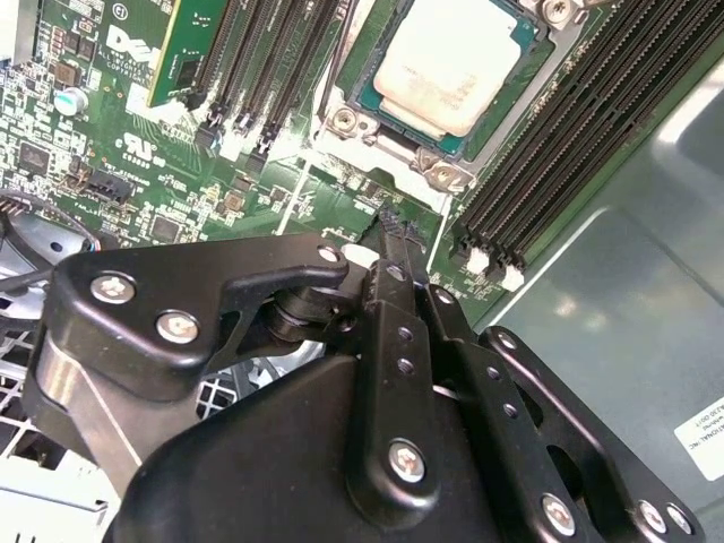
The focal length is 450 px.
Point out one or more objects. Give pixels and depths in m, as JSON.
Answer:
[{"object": "green motherboard", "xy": [295, 204], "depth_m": 0.201}]

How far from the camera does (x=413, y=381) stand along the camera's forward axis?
0.08m

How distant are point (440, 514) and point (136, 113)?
180mm

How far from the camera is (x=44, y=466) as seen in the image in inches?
7.39

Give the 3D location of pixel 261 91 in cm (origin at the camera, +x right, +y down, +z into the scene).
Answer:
(-3.7, -6.8, 17.1)

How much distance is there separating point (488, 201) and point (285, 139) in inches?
3.58

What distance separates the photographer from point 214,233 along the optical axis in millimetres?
209

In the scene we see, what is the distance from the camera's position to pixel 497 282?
20.6cm

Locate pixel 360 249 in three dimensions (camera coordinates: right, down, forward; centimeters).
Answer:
(0.0, -0.6, 14.1)

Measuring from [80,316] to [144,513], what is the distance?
0.03m

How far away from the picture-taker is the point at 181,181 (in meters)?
0.19

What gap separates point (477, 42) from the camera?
0.16m

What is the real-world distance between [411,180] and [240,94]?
0.07 metres

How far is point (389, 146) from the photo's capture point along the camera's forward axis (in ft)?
0.59

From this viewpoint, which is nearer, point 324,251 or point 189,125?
point 324,251

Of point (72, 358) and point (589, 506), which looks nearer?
point (72, 358)

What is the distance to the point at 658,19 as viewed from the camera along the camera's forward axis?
159 mm

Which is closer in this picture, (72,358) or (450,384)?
(72,358)
